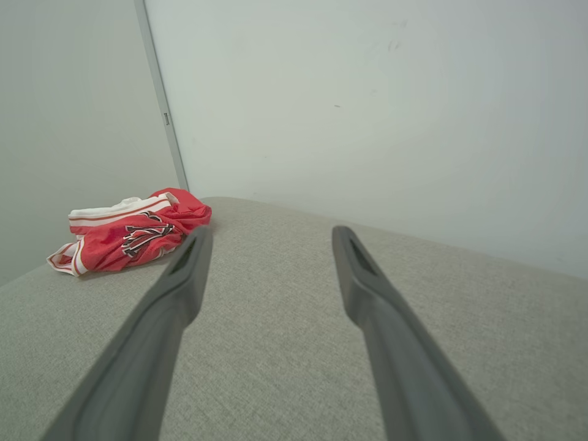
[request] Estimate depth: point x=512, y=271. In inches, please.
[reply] 13.8
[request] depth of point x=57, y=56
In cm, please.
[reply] 66.7
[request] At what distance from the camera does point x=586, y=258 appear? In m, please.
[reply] 0.449
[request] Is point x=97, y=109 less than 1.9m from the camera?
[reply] Yes.
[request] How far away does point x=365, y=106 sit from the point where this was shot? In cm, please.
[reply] 56.2
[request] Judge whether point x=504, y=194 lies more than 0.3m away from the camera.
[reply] Yes.
